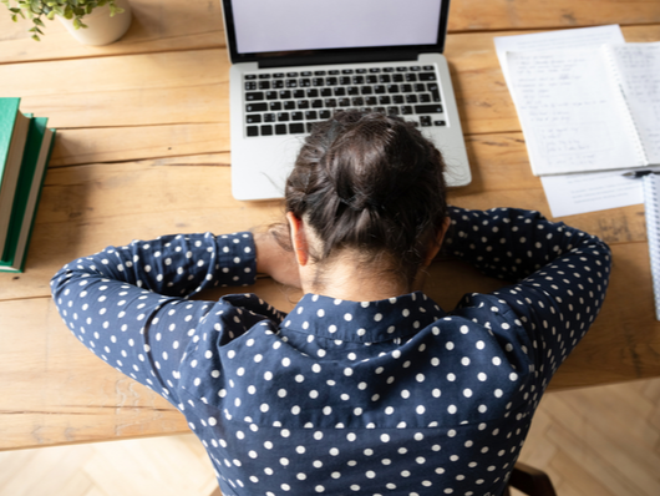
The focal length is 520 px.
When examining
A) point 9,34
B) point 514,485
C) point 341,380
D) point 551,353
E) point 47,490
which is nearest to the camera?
point 341,380

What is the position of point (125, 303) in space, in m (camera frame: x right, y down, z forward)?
(-0.28, 0.08, 0.73)

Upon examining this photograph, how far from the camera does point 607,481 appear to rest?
4.45ft

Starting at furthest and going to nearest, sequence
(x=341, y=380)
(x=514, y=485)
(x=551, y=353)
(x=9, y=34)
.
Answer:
(x=9, y=34)
(x=514, y=485)
(x=551, y=353)
(x=341, y=380)

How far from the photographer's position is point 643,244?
86cm

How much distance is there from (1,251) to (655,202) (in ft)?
3.49

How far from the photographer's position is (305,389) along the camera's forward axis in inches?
21.7

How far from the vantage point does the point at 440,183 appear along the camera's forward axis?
0.62 m

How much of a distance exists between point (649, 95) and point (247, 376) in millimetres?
901

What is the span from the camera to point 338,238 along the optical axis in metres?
0.58

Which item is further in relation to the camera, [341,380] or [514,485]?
[514,485]

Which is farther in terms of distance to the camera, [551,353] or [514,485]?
[514,485]

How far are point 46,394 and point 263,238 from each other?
383mm

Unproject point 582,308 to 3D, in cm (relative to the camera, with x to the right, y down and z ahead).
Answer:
(36, 9, 73)

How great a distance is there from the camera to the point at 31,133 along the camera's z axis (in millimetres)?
884

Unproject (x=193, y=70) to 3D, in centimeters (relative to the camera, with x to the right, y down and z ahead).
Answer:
(-26, -34, 99)

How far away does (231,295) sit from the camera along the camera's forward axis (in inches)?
27.6

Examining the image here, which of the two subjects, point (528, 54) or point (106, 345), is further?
point (528, 54)

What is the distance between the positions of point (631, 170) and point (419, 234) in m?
0.55

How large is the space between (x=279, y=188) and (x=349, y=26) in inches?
12.5

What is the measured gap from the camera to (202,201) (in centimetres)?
88

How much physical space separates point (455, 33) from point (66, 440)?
0.99 meters

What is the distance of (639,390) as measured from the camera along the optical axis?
145cm
